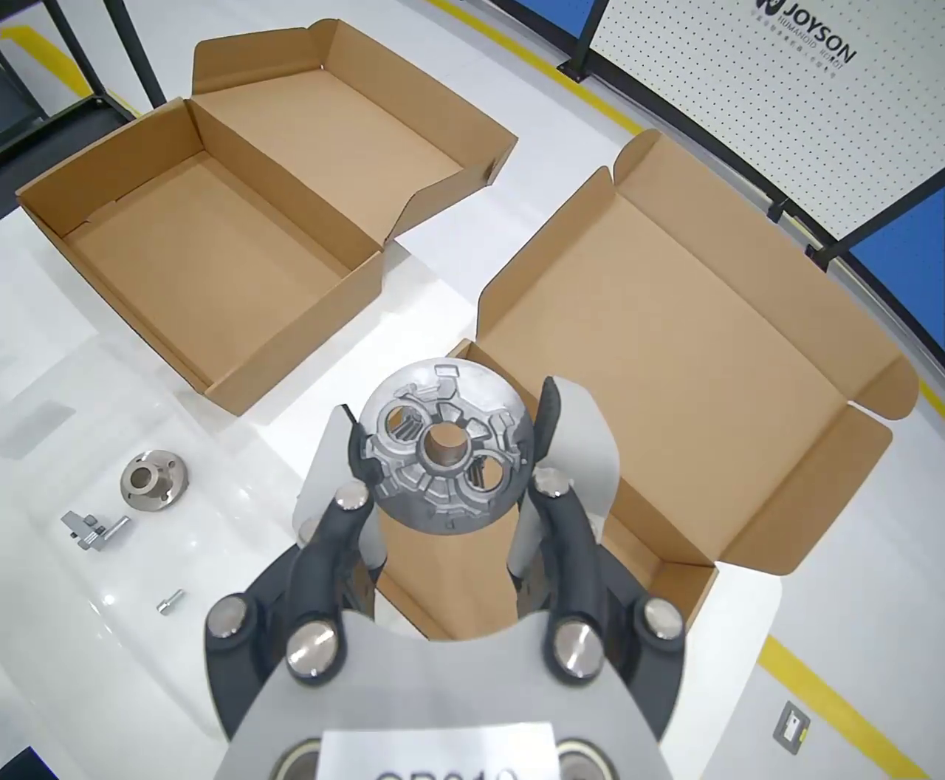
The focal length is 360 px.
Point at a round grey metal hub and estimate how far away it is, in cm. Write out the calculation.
Location: (441, 410)
Edge pixels: (439, 358), (458, 533)
Apparent span = √((458 - 439)² + (533 - 358)²) = 176 px
Real span ≈ 5.6 cm
Distance from the camera = focal length · real span / apparent span = 360 · 5.6 / 176 = 11.5 cm
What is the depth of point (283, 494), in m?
0.33
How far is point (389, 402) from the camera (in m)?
0.11
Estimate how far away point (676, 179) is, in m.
0.30
